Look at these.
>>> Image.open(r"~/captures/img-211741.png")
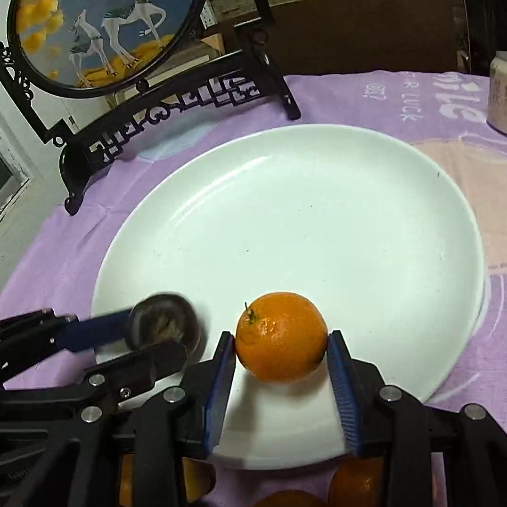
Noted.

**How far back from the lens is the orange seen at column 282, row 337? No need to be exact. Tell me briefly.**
Approximately 0.11 m.

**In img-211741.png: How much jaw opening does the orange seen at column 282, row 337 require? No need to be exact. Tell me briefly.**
Probably around 0.04 m.

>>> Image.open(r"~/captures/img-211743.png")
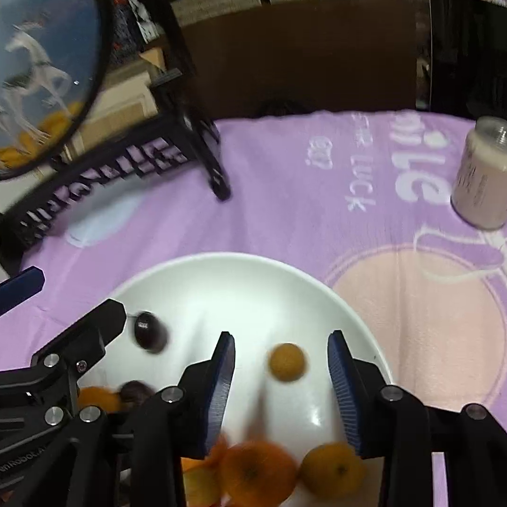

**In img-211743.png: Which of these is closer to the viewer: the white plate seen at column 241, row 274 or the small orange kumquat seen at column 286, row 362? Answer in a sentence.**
It looks like the small orange kumquat is nearer.

